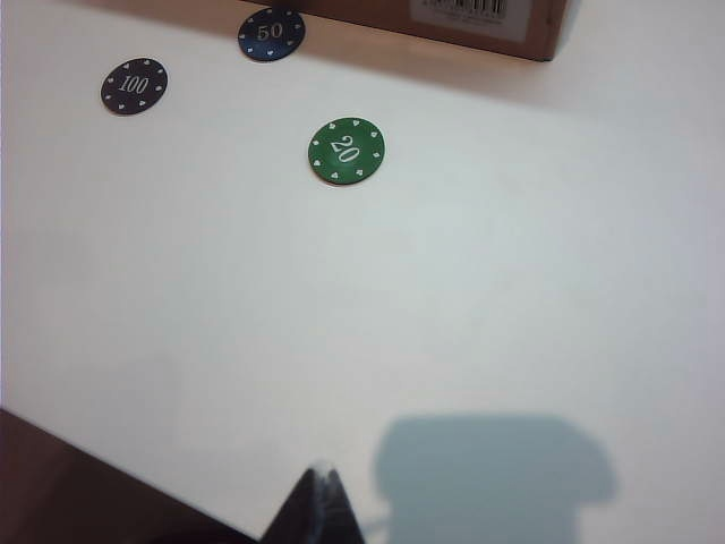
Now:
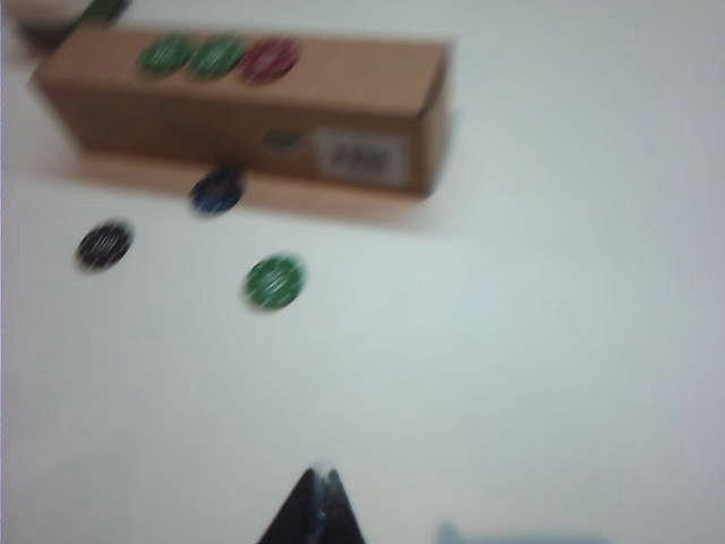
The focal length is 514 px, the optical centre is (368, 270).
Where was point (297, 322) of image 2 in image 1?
[371, 202]
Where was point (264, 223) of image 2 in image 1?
[333, 76]
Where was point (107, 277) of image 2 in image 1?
[138, 121]
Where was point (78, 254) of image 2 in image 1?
[105, 90]
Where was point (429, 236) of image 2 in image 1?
[547, 111]
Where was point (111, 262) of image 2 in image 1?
[144, 104]
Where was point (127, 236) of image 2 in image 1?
[162, 75]
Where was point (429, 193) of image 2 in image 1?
[551, 55]
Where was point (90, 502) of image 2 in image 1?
[118, 384]
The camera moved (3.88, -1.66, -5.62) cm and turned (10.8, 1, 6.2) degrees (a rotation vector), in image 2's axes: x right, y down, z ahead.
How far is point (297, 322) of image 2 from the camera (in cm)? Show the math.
In image 1: (371, 202)
Lens distortion: small
Without the rotation = (371, 202) rotated by (-10.8, -1, -6.2) degrees = (360, 300)
Shift in x = 360 − 297 = 63 px
Pixels from centre = 360 − 368 = -8 px
Depth = (focal length × move right − pixels from centre × move ahead) / shift = (514 × 3.88 − (-8) × (-5.62)) / 63 = (1994.32 − 44.96) / 63 = 1949.36 / 63 = 30.9 cm
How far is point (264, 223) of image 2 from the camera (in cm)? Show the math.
In image 1: (333, 76)
Lens distortion: small
Without the rotation = (333, 76) rotated by (-10.8, -1, -6.2) degrees = (311, 185)
Shift in x = 311 − 264 = 47 px
Pixels from centre = 311 − 368 = -57 px
Depth = (focal length × move right − pixels from centre × move ahead) / shift = (514 × 3.88 − (-57) × (-5.62)) / 47 = (1994.32 − 320.34) / 47 = 1673.98 / 47 = 35.6 cm
